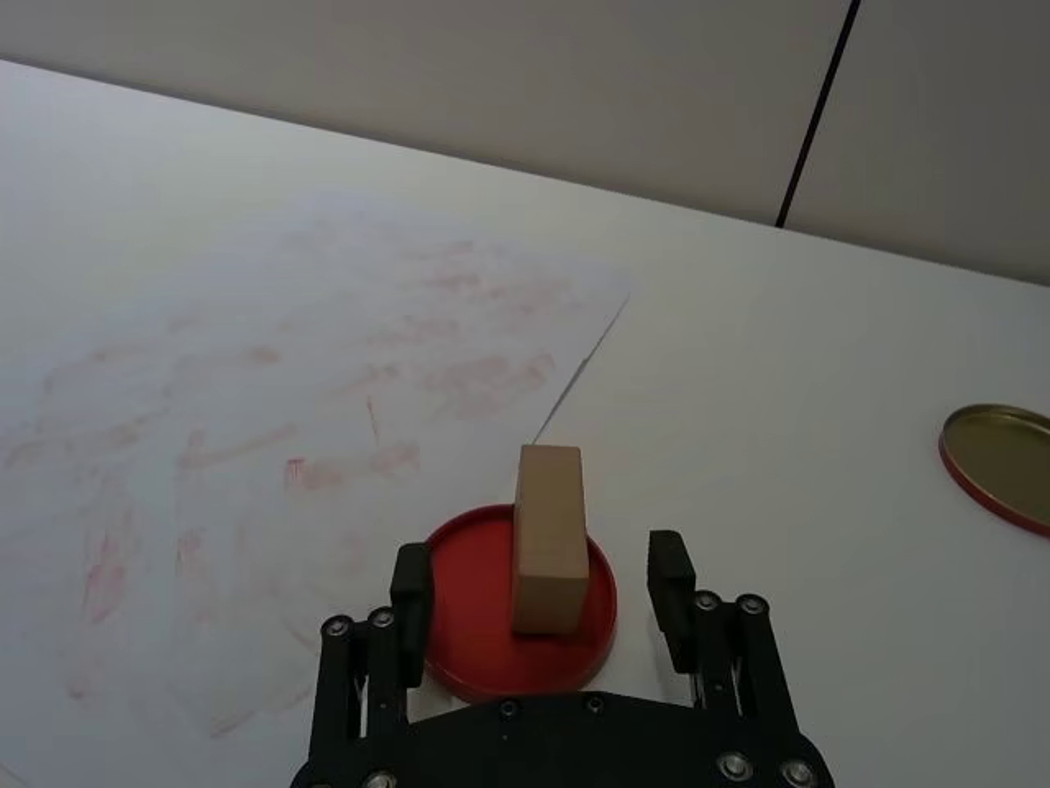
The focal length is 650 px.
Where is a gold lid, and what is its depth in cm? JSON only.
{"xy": [999, 463], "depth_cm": 25.8}
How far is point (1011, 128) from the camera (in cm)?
31.6
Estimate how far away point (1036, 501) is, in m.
0.248
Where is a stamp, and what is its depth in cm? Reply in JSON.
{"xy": [548, 536], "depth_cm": 18.0}
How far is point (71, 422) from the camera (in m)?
0.256
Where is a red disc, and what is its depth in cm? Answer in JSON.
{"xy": [463, 632], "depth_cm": 19.8}
